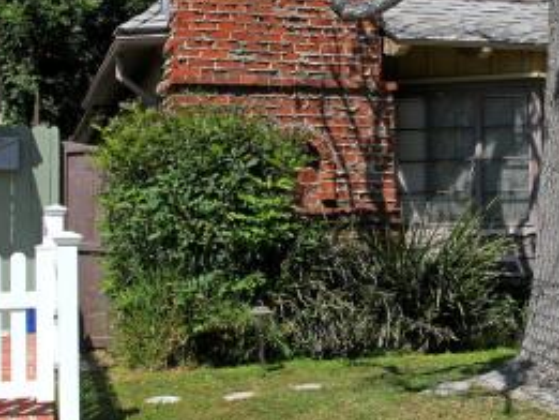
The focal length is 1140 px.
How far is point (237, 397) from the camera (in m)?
8.082
